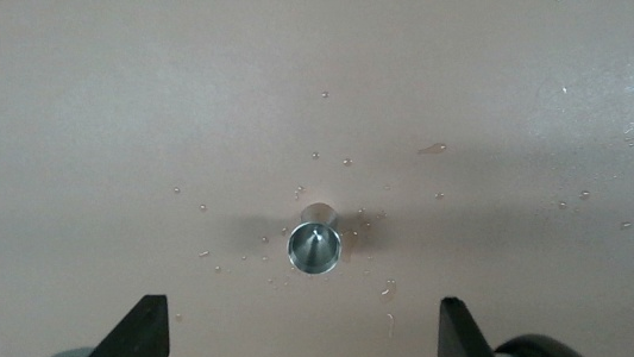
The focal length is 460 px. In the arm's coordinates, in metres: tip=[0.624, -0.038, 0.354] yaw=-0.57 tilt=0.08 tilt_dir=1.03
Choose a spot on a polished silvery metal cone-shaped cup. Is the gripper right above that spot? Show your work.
Polished silvery metal cone-shaped cup: pixel (314, 246)
Going straight down, the gripper lands at: (325, 200)
Gap right in the image ≈ -0.008 m
Gap up in the image ≈ -0.028 m
Image right, in the arm's axes = (cos(yaw), sin(yaw)) = (cos(-0.57), sin(-0.57)) = (0.842, -0.540)
Image up, in the arm's axes = (-sin(yaw), cos(yaw)) = (0.540, 0.842)
Move = gap right · image right + gap up · image up = -0.008 · (0.842, -0.540) + (-0.028) · (0.540, 0.842) = (-0.022, -0.019) m
New position = tip + move = (0.624, -0.038) + (-0.022, -0.019) = (0.602, -0.057) m
Distance to move = √((-0.022)² + (-0.019)²) = 0.029 m
Lined up (within 0.02 m)? 0.029 ≥ 0.02, so no
